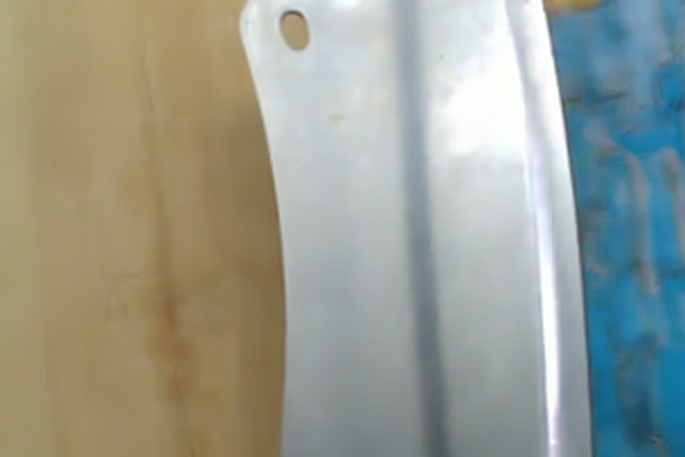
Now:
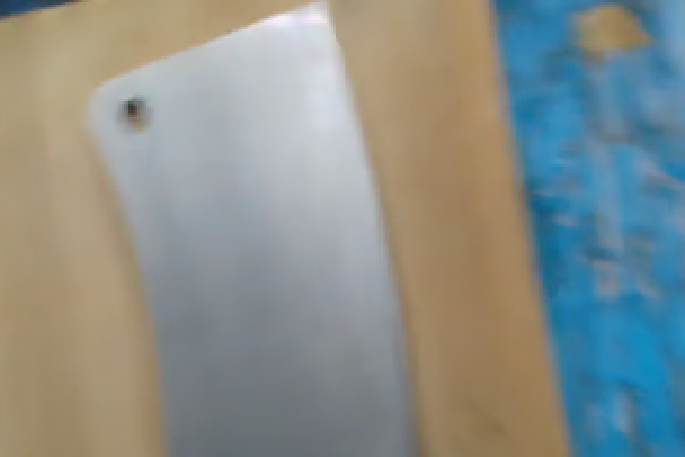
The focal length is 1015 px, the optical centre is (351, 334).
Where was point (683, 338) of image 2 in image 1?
[637, 323]
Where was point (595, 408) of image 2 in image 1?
hidden
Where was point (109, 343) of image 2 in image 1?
[18, 272]
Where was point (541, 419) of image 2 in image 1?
hidden
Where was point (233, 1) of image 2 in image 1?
out of view
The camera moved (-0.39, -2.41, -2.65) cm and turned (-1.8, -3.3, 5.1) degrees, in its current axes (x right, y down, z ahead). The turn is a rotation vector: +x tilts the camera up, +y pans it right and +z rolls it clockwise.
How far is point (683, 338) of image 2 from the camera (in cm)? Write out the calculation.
Match in image 1: (637, 323)
Lens distortion: small
With the camera's turn undone = (637, 323) rotated by (1.8, 3.3, -5.1) degrees = (698, 262)
Disparity in y = 262 - 338 = -76 px
Pixels from centre = 262 - 334 = -72 px
Depth = (focal length * move down - pixels from centre * move ahead) / disparity = (1015 * (-2.41) - (-72) * (-2.65)) / (-76) = (-2446.15 - 190.8) / (-76) = -2636.95 / (-76) = 34.7 cm
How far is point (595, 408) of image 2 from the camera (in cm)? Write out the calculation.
Match in image 1: hidden, so can't triangulate
Depth by eye ~ 34.6 cm
